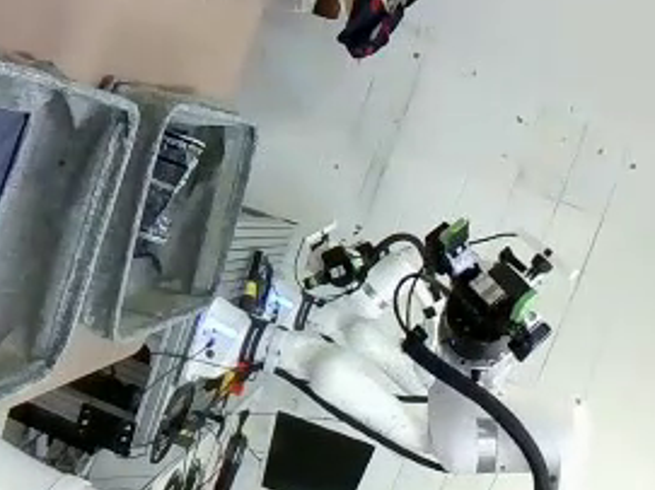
Let me know the depth of the point at (90,385). A rough figure will do. About 2.1 m
Let me know the depth of the point at (530,73). A rough figure will do. About 3.7 m
Let me know the depth of the point at (593,249). A rough figure will do. About 3.7 m
